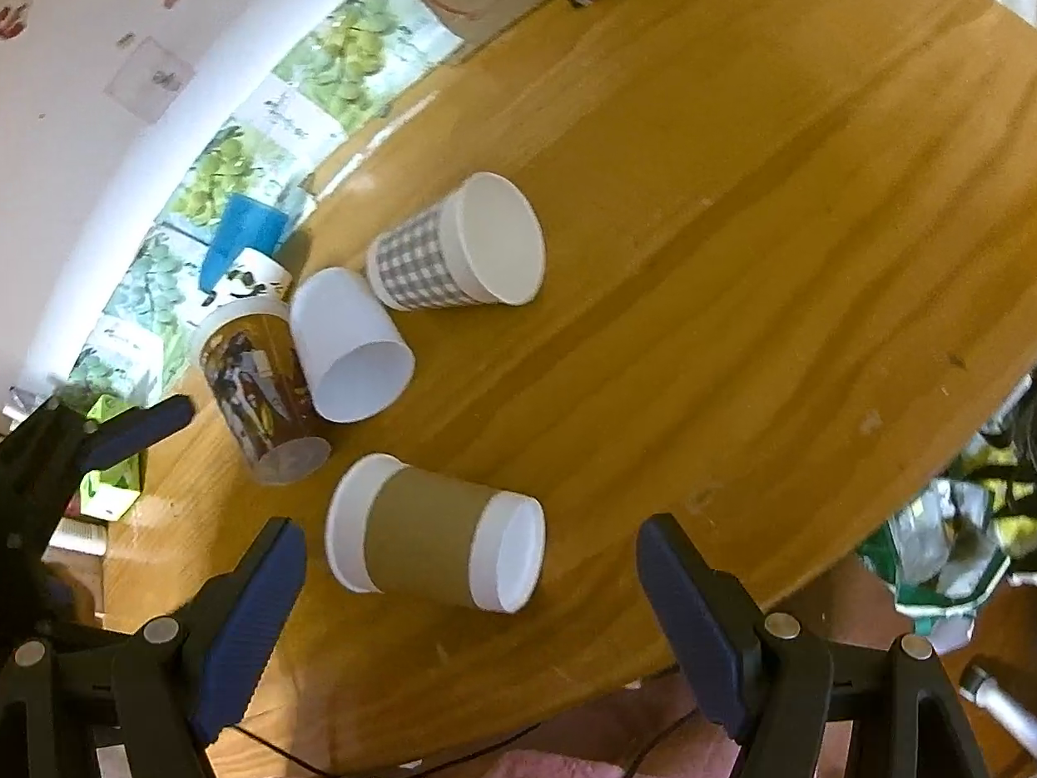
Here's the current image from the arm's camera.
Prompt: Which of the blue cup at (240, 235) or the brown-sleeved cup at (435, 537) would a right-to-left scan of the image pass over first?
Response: The brown-sleeved cup

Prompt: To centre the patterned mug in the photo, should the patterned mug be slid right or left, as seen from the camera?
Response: Right

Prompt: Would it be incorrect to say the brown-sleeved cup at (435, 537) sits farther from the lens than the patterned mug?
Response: Yes

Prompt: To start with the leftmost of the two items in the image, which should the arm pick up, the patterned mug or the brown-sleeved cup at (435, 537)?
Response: The patterned mug

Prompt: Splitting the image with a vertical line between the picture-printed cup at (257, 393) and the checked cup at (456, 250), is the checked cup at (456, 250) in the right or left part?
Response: Right

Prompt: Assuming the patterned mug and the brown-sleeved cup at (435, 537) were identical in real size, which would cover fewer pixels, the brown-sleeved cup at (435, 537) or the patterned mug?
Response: The patterned mug

